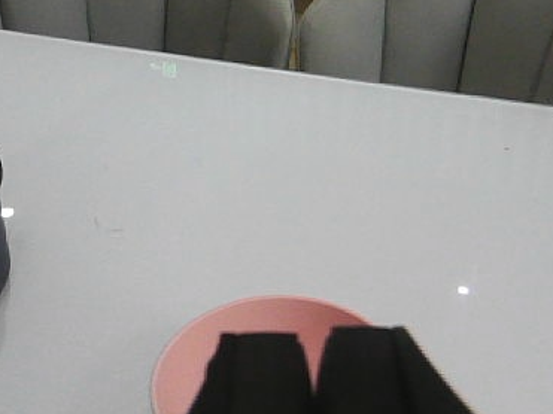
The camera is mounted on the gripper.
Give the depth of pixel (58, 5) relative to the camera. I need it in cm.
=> 119.8
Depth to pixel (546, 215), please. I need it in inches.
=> 25.3
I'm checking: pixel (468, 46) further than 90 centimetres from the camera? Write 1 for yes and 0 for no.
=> 1
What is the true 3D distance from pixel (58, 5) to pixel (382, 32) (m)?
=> 0.525
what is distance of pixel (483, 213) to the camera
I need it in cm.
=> 64.3
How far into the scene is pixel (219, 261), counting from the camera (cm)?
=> 57.2
